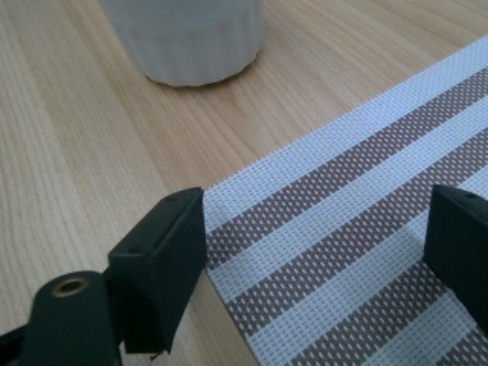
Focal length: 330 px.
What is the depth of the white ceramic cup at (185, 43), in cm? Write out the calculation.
Physical size ≈ 5.5 cm
Edges: (122, 43), (261, 43)
Apparent size = 261 − 122 = 139 px
Depth = focal length × physical size ÷ apparent size = 330 × 5.5 ÷ 139 = 13.1 cm
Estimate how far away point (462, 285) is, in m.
0.077
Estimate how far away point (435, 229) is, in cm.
8.6
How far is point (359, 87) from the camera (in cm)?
14.2
